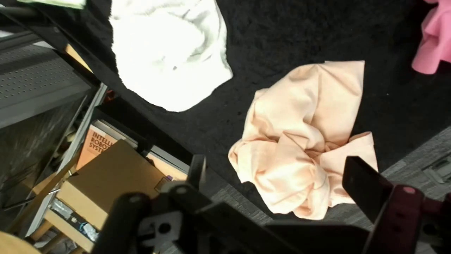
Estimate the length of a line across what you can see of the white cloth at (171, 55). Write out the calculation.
Physical size ≈ 17.0 cm
Edge pixels: (115, 55), (225, 55)
Size in the image = 225 − 115 = 110 px
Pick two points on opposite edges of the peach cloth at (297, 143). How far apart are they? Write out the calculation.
Physical size ≈ 22.4 cm
Edge pixels: (229, 152), (371, 134)
Size in the image = √((371 − 229)² + (152 − 134)²) = 143 px
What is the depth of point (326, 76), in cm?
34.8
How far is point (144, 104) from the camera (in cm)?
46.9
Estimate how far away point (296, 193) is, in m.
0.381
